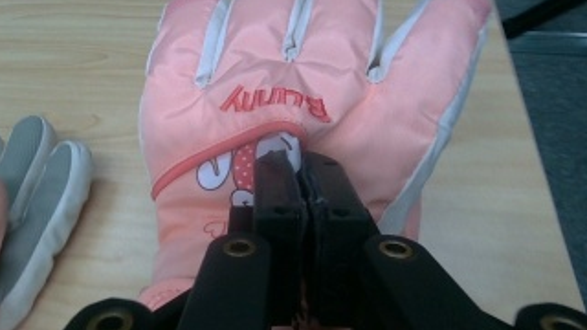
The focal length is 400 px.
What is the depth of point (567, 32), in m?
1.10
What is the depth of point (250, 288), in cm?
6.1
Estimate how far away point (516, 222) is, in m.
0.21
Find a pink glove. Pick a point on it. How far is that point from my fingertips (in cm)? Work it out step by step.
Where the fingertips would meet: at (285, 191), depth ≈ 11.2 cm
Pink glove: at (277, 74), depth ≈ 11.4 cm
Ahead = object depth - fingertip depth = 11.4 - 11.2 = 0.2 cm
Right of the fingertips ≈ -0.2 cm
Down from the fingertips ≈ -3.3 cm
Distance = √(ahead² + right² + down²) = √(0.2² + (-0.2)² + (-3.3)²) = 3.3 cm
